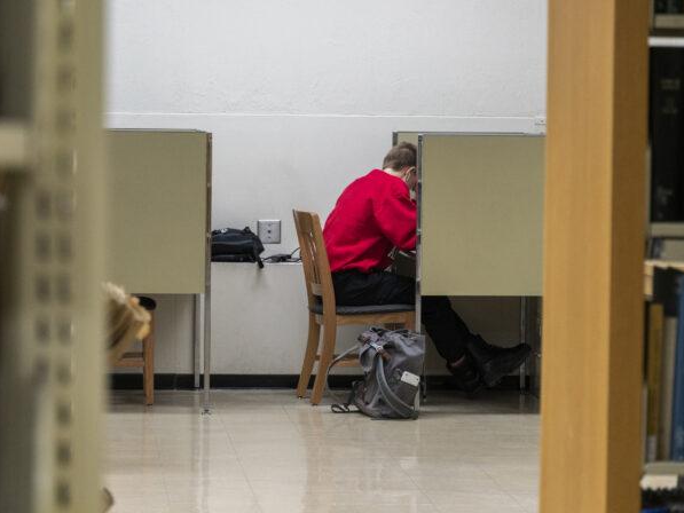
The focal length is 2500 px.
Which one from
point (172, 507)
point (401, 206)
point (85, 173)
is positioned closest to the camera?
point (85, 173)

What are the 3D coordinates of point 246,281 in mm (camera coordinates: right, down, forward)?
(-474, 123, 12435)

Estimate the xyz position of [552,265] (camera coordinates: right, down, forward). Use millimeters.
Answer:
(409, 17, 4846)

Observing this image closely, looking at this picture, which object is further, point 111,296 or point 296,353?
point 296,353

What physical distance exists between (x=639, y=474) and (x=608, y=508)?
77 millimetres

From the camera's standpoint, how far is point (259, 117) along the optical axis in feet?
41.4

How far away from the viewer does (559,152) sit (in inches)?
188

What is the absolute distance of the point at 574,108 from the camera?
4.55 metres

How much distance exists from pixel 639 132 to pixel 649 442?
1.70ft

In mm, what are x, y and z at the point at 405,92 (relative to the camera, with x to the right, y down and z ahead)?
(323, -844, 12807)

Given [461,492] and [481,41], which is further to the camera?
[481,41]

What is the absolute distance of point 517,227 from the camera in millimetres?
11286

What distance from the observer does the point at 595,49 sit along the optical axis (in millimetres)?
4280

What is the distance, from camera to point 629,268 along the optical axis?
411 cm

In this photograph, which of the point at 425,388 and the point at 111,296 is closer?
the point at 111,296

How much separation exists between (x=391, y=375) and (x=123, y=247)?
1.30 metres

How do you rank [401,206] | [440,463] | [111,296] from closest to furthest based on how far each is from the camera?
[111,296]
[440,463]
[401,206]

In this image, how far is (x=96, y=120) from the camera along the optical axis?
2.23 m

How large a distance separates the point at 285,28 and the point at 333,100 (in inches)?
17.3

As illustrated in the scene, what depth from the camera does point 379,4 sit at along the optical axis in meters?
12.8

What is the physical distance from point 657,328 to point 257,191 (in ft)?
28.1

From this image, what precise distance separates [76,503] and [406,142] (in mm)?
9775

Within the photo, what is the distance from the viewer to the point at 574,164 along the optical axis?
14.9ft
